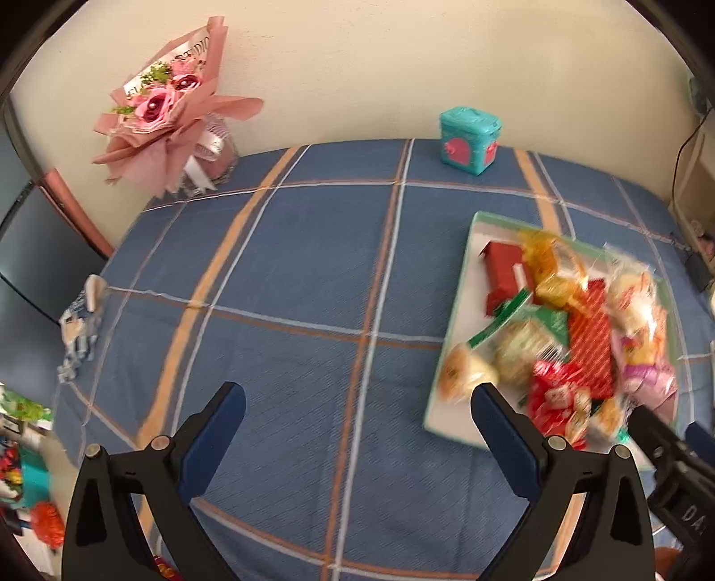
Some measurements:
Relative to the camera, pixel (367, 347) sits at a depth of 24.7 centimeters.
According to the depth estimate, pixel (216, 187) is 45.7 centimeters from the camera.
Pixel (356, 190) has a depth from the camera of 35.9 centimeters.
